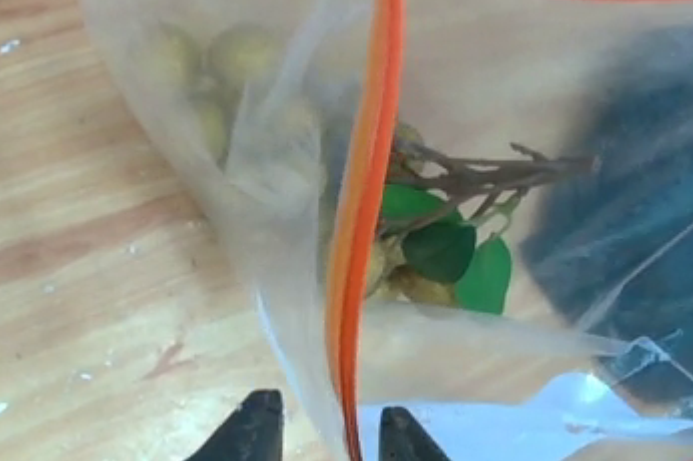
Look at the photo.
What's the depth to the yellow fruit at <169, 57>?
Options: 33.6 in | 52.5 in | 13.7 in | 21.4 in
13.7 in
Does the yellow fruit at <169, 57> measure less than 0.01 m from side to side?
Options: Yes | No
No
